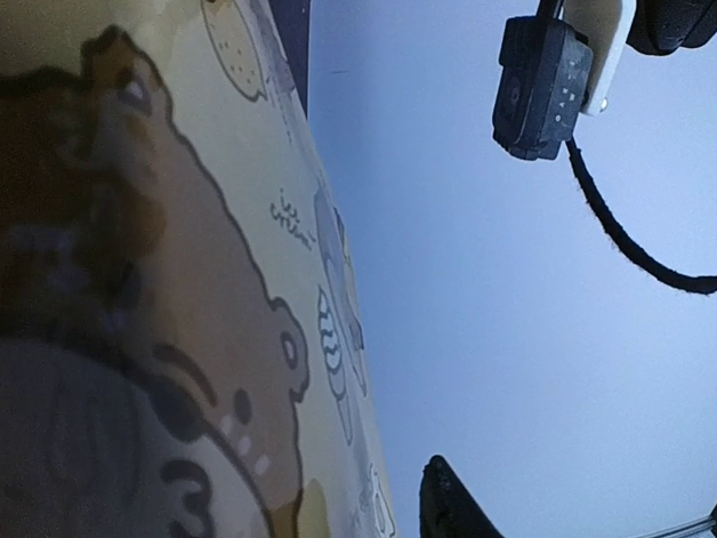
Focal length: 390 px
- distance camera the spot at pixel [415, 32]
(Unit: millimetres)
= 443
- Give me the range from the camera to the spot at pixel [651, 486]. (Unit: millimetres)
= 540
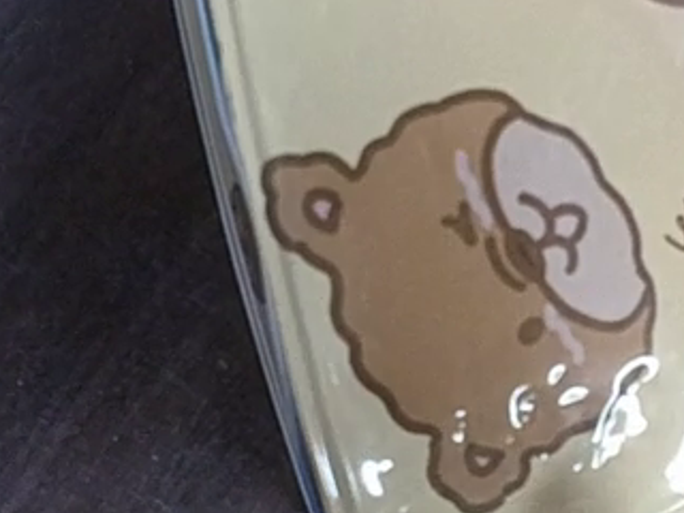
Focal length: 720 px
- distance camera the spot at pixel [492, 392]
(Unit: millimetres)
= 100
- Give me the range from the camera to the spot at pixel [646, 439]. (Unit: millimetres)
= 106
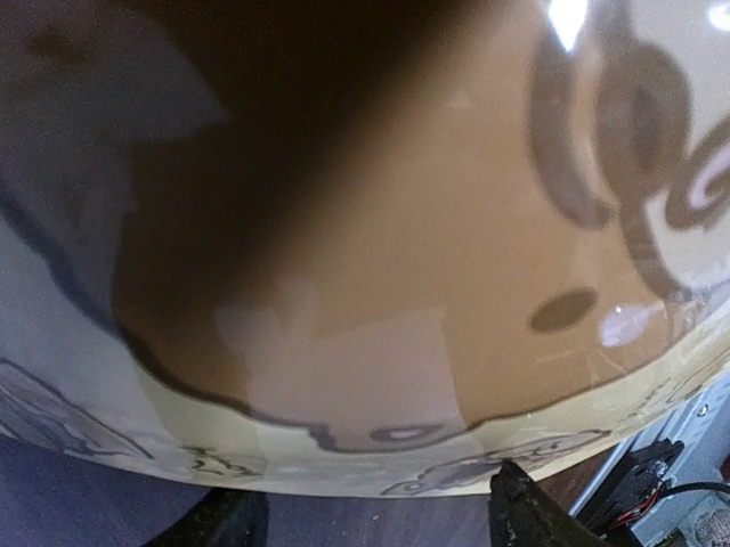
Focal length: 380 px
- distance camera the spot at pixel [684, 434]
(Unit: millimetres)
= 188
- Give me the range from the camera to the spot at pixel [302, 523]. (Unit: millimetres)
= 128
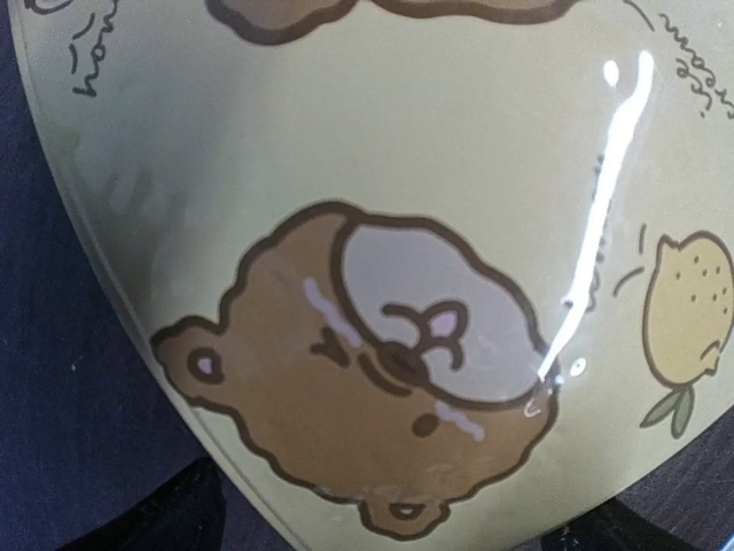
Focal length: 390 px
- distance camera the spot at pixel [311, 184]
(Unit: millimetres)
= 49
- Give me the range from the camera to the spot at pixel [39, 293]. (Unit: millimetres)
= 118
